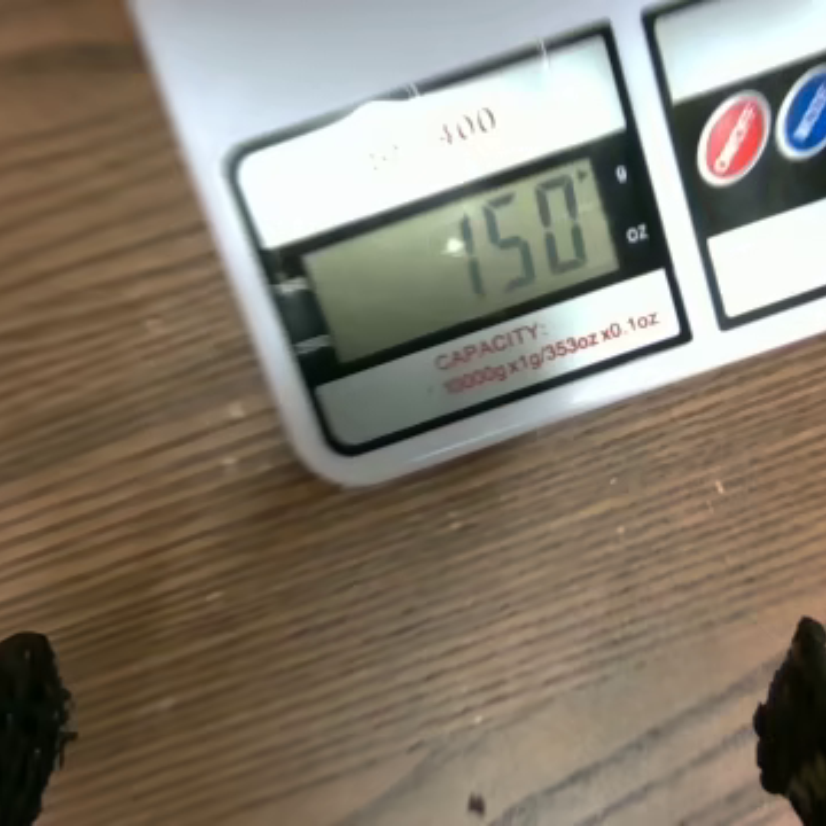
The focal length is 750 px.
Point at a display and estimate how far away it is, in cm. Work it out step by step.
Location: (510, 244)
Edges: (321, 308), (604, 213)
Apparent size = √((604 - 321)² + (308 - 213)²) = 299 px
Real size ≈ 5.2 cm
Distance from the camera = focal length × real size / apparent size = 750 × 5.2 / 299 = 13.0 cm
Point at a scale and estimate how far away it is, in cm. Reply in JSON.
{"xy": [556, 198], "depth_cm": 12.8}
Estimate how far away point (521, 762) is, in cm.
15.5
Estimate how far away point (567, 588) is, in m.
0.153
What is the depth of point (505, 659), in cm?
15.3
